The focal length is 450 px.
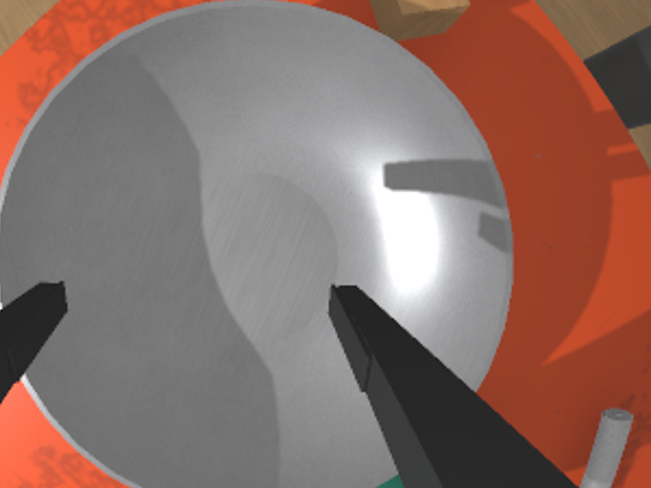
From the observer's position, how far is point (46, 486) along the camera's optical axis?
0.656 feet

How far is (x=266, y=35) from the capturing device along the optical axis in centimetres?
15.9

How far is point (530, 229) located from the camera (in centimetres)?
22.1

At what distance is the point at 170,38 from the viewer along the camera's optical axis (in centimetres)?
14.9

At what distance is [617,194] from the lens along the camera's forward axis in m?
0.23

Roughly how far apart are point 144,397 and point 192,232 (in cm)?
7.9

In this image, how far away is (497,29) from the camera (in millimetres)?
213

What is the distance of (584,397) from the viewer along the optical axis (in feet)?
0.77

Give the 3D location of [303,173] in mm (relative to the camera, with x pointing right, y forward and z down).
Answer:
(-10, 200, -32)

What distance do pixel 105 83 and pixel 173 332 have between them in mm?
114

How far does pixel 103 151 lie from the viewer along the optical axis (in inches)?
6.70

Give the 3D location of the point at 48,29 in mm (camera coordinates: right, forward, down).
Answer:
(-142, 184, -112)

